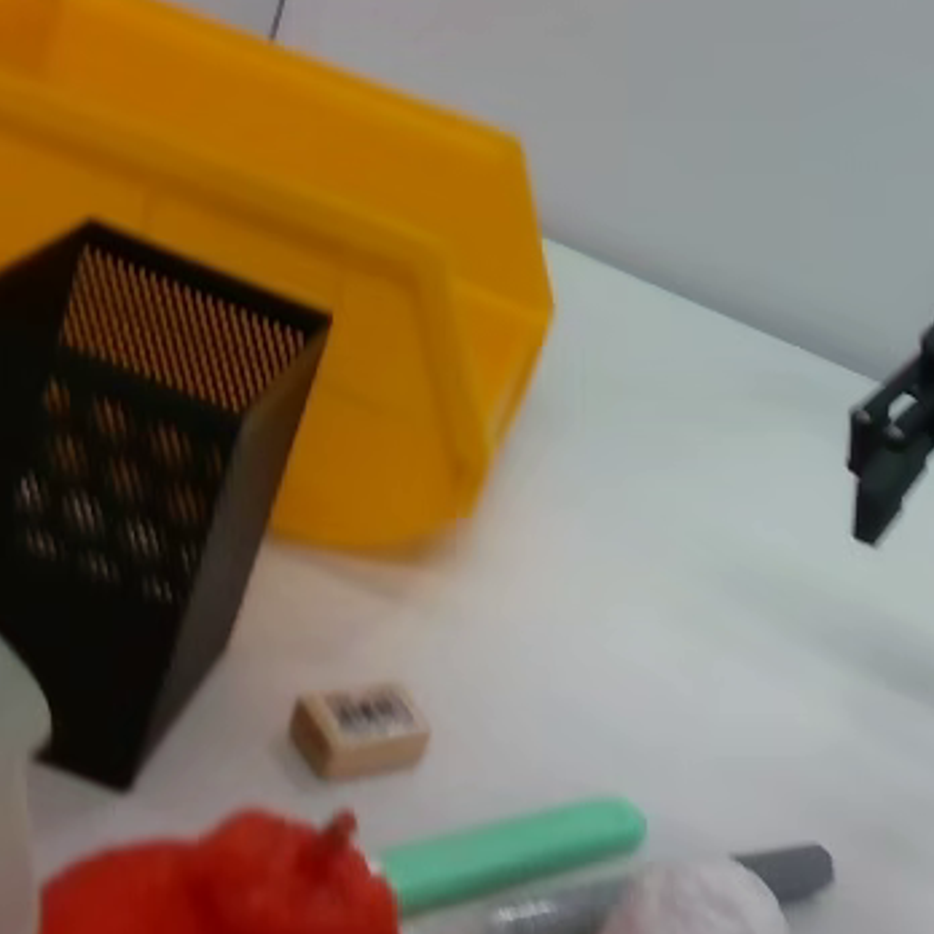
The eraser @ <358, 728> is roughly 24 mm across.
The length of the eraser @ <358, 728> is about 36 mm.
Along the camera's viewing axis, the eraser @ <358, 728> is 440 mm out.
